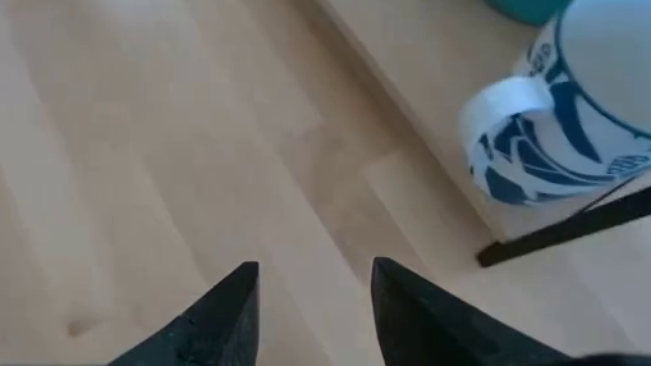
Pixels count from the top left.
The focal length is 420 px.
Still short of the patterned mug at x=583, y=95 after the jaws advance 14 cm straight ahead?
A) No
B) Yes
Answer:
A) No
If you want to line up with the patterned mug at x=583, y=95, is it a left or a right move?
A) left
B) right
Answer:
B) right
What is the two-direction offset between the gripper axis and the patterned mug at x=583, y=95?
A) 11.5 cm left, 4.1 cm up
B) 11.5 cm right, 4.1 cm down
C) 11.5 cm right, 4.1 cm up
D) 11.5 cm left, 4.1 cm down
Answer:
C) 11.5 cm right, 4.1 cm up
